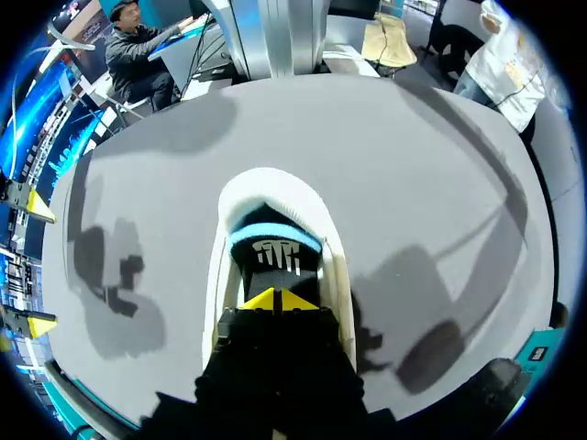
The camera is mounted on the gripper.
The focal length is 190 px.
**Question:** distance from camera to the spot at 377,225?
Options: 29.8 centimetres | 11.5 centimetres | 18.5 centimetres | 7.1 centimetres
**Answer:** 18.5 centimetres

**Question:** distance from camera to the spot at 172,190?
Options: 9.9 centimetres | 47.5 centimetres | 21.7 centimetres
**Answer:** 21.7 centimetres

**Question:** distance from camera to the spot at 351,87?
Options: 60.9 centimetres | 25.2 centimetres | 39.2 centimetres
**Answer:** 25.2 centimetres

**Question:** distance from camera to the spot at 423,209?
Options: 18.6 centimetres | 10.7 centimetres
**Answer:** 18.6 centimetres

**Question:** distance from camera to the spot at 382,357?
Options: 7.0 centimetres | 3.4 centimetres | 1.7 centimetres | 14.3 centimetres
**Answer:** 14.3 centimetres

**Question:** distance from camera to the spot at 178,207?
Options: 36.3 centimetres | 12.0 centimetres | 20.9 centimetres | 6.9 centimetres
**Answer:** 20.9 centimetres

